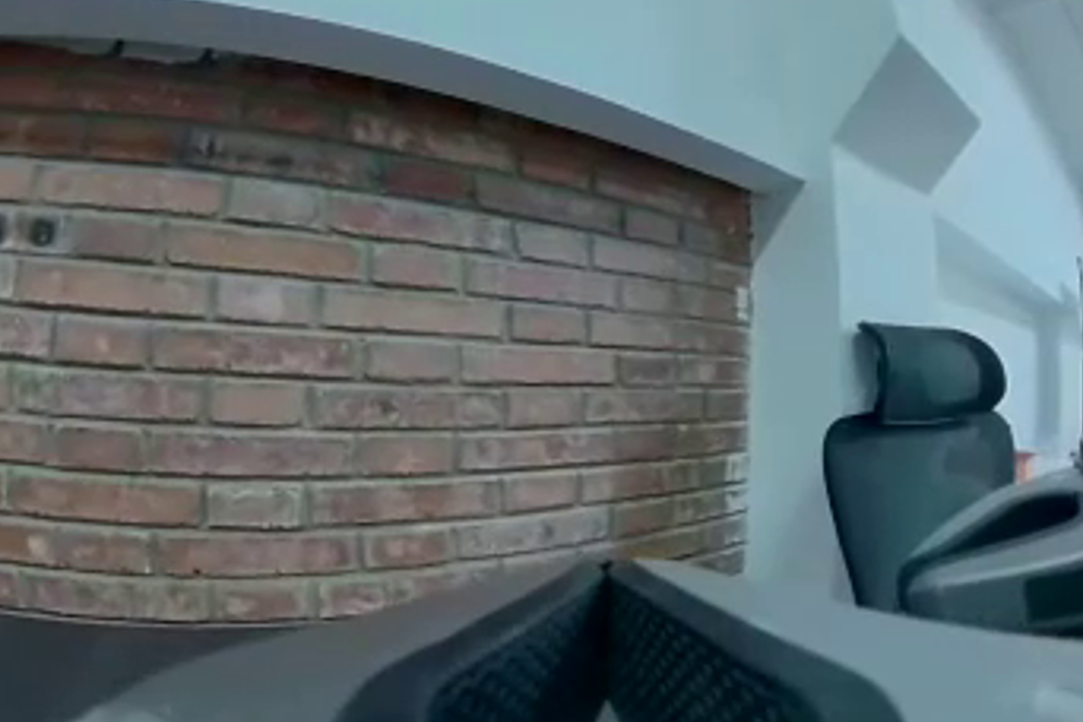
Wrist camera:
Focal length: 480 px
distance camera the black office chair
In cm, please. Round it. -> 64 centimeters
